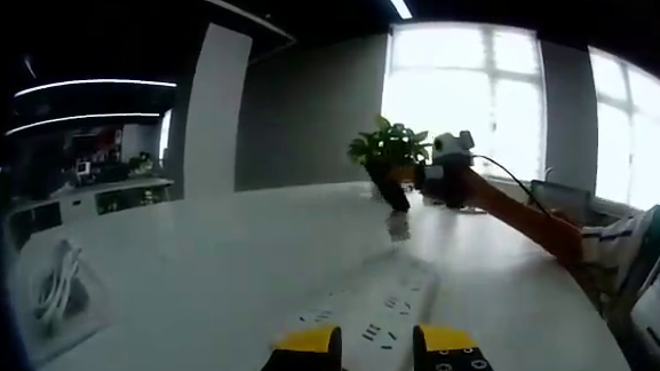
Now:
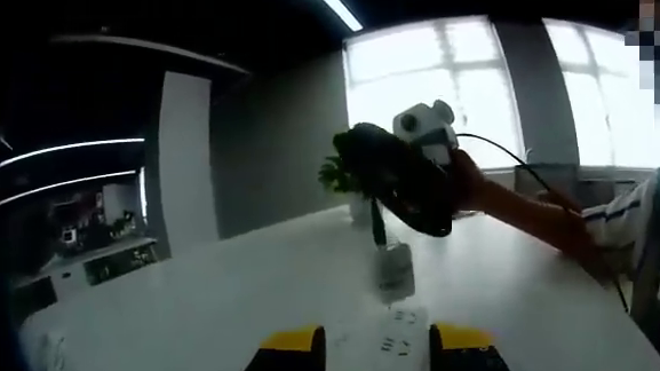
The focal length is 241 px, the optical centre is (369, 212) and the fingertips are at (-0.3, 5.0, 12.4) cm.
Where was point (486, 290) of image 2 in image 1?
[480, 275]
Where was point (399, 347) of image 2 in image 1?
[399, 306]
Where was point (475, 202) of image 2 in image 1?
[484, 204]
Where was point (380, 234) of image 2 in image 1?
[400, 203]
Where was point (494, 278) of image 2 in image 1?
[489, 268]
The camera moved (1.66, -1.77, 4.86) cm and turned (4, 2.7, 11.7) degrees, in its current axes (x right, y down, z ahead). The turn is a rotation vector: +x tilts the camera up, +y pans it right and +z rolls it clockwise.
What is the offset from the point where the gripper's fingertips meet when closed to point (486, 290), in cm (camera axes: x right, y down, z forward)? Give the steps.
Same point in image 1: (480, 275)
Lens distortion: too large to triangulate
Depth ≈ 28.6 cm
Right of the camera ≈ 15.7 cm
Down from the camera ≈ 10.5 cm
From the fingertips = (right, down, depth) - fingertips = (15.7, 10.5, 28.6) - (-0.3, 5.0, 12.4) = (16.0, 5.5, 16.2) cm
Is that point where the fingertips would close? no
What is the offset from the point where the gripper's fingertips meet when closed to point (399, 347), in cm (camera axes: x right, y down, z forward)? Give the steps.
Same point in image 1: (399, 306)
Lens distortion: too large to triangulate
Depth ≈ 20.6 cm
Right of the camera ≈ 2.9 cm
Down from the camera ≈ 13.0 cm
From the fingertips = (right, down, depth) - fingertips = (2.9, 13.0, 20.6) - (-0.3, 5.0, 12.4) = (3.2, 8.0, 8.2) cm
Is that point where the fingertips would close? no
